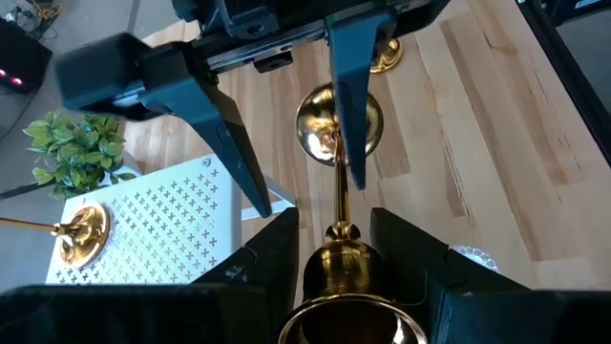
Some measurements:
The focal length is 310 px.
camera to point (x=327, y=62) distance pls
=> 19.5 inches
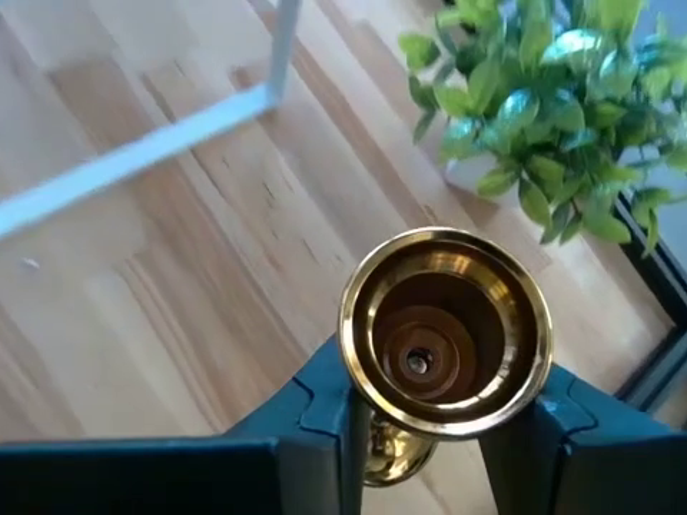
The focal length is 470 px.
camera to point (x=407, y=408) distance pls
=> 2.7 inches
